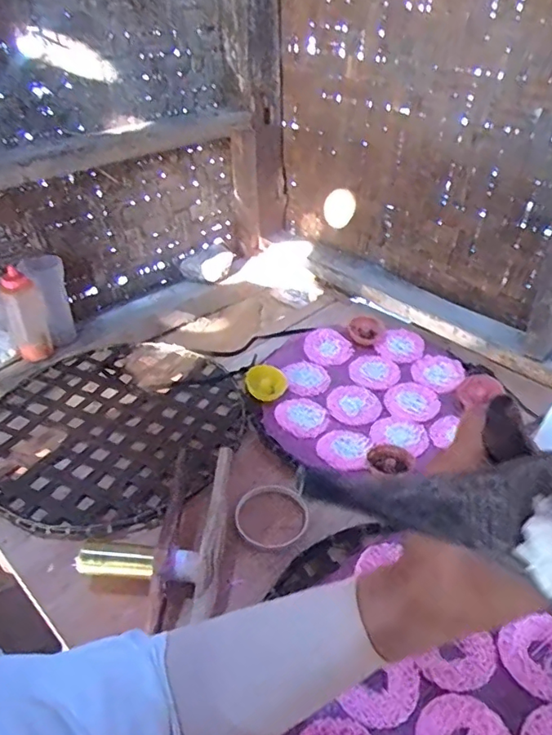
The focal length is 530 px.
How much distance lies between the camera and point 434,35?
97.9cm

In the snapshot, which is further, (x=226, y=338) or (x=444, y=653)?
(x=226, y=338)

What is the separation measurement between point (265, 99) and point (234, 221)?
303 millimetres

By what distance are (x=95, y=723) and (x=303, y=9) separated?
1280 millimetres

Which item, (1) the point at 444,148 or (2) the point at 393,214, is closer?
(1) the point at 444,148

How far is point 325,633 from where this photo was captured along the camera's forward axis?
0.307 m

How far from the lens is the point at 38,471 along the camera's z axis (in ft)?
2.321

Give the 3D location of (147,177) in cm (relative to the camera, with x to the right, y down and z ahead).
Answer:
(-28.6, -42.1, 118.9)

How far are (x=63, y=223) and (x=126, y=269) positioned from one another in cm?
19.6

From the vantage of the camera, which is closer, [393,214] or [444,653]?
[444,653]

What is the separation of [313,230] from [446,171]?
1.238 feet

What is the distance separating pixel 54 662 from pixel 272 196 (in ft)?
3.920

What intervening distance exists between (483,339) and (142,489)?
70.2cm

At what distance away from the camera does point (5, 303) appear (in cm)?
99.4

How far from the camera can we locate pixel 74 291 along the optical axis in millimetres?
1180

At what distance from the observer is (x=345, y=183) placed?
1.209 meters

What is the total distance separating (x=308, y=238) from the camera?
1356 millimetres

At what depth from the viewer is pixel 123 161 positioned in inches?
43.64

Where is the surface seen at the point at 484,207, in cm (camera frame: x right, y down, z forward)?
(39.6, -30.4, 103.0)

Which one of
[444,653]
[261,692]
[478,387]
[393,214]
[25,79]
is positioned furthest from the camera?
[393,214]

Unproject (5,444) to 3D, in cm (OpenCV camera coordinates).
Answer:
(-38.4, 10.9, 74.5)

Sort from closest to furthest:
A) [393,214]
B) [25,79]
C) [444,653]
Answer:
[444,653]
[25,79]
[393,214]

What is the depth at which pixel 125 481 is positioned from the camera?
0.692m
